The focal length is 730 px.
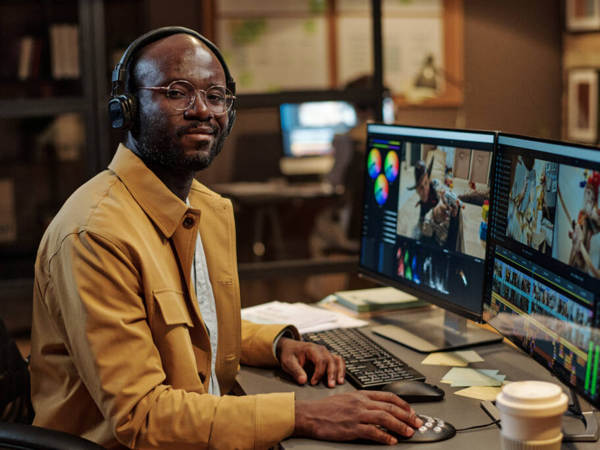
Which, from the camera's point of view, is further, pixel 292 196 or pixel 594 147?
pixel 292 196

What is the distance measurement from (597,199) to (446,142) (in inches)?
22.3

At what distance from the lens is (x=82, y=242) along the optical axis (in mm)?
1253

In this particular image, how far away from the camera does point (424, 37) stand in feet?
18.8

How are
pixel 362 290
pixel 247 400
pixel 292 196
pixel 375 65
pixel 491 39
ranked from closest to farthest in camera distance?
pixel 247 400 < pixel 362 290 < pixel 375 65 < pixel 292 196 < pixel 491 39

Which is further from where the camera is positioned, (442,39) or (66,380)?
(442,39)

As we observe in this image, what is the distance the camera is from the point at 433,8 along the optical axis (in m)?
5.71

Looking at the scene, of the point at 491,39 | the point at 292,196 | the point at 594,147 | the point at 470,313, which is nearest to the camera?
the point at 594,147

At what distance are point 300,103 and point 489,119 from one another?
316 cm

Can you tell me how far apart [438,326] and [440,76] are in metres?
4.15

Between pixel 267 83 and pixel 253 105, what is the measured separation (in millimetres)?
2369

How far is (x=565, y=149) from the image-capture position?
116cm

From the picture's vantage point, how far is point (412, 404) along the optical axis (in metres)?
1.36

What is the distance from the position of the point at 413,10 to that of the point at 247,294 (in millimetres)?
2648

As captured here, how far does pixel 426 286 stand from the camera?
1695mm

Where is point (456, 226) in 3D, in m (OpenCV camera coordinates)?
(0.34, 0.00, 1.59)

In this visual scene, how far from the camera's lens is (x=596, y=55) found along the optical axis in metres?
5.38

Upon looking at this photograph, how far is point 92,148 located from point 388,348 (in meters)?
1.98

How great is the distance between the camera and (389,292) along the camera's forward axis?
211cm

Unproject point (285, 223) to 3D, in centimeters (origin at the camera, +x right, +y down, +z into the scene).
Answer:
(-10, -1, 506)

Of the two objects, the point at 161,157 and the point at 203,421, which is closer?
the point at 203,421

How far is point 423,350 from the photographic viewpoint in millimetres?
1646

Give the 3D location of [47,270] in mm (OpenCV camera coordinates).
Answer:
(-445, 80, 1294)
